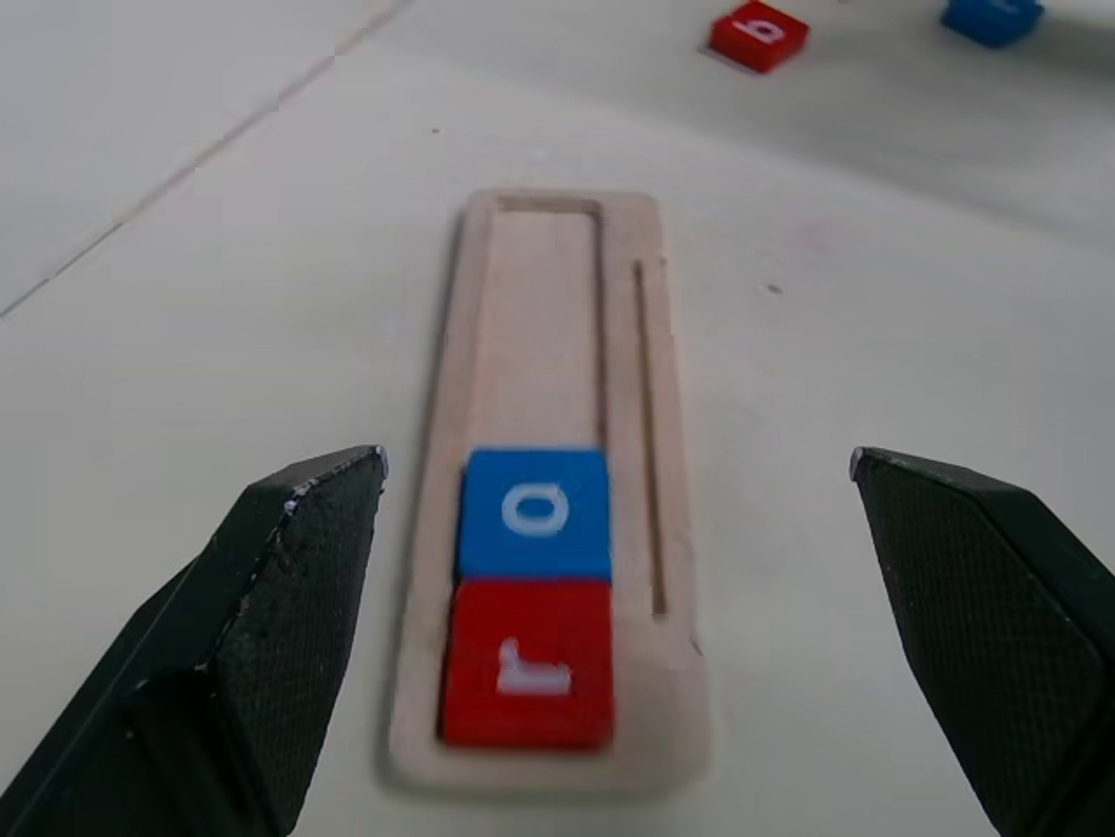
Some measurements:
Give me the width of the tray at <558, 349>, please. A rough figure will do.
roughly 6cm
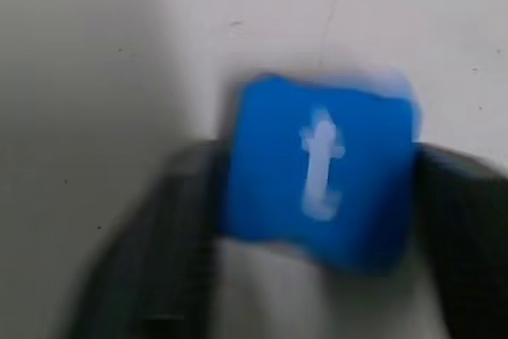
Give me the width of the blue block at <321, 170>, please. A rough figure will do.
roughly 3cm
